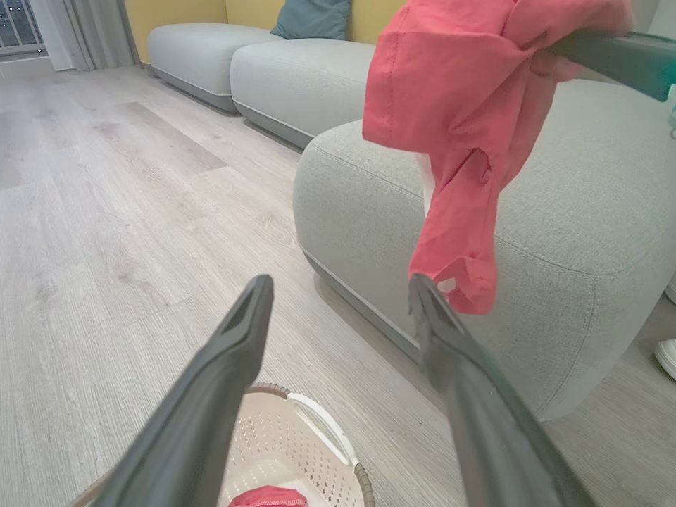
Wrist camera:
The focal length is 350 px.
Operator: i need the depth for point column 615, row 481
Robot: Roughly 0.486 m
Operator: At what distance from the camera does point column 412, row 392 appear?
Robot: Roughly 0.603 m
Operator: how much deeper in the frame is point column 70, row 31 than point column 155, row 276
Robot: Roughly 1.924 m
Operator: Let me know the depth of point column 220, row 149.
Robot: Roughly 1.482 m
